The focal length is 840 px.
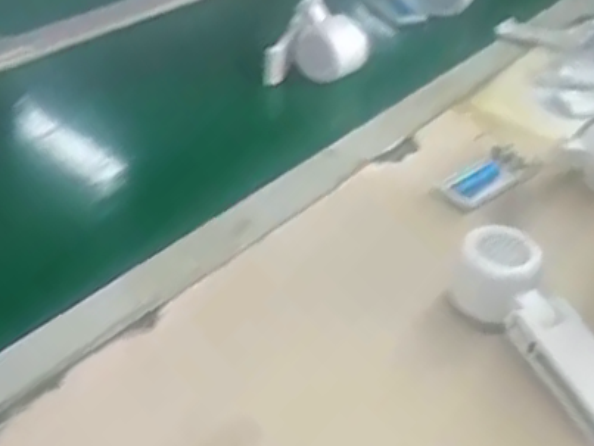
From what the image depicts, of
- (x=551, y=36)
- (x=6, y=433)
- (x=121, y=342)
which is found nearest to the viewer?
(x=6, y=433)

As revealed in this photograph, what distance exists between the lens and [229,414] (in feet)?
1.599

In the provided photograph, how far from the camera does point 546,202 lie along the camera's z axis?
0.660 m

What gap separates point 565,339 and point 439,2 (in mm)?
553

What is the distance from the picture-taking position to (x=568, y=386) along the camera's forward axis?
1.637 feet

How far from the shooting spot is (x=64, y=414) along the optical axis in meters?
0.480

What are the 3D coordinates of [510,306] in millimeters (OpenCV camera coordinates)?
(138, 54, 535)

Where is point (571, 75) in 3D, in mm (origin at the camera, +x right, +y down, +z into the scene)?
(279, -150, 836)

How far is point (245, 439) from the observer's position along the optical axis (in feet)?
1.574

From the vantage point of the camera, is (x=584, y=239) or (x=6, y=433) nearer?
(x=6, y=433)

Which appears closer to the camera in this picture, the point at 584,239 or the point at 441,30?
the point at 584,239

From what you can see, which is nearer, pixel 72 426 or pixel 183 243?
pixel 72 426

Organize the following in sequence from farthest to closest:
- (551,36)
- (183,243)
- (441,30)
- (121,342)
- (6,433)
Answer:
(441,30)
(551,36)
(183,243)
(121,342)
(6,433)

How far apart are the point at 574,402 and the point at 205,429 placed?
8.61 inches

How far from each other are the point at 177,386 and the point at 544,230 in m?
0.318

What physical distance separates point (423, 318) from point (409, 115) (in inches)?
11.24

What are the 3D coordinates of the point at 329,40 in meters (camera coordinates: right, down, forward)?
(0.031, -0.172, 0.786)

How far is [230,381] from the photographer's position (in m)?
0.502

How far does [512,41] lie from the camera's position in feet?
3.005

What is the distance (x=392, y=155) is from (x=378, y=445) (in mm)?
311

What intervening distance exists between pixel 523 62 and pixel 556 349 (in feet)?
1.406

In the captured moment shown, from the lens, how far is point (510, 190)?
662 millimetres

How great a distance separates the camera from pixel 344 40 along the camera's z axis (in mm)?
809
